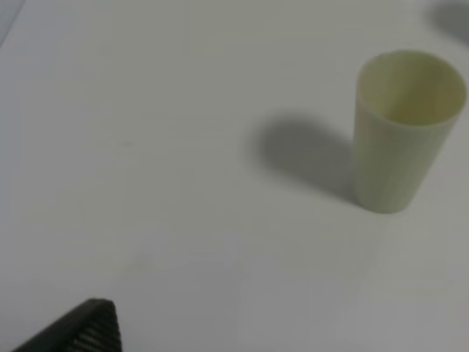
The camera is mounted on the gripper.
**Before I do anything, I need to know how wide the yellow cup is.**
I'd say 5.8 cm.

**Need to know how long the yellow cup is before moving on.**
10.4 cm.

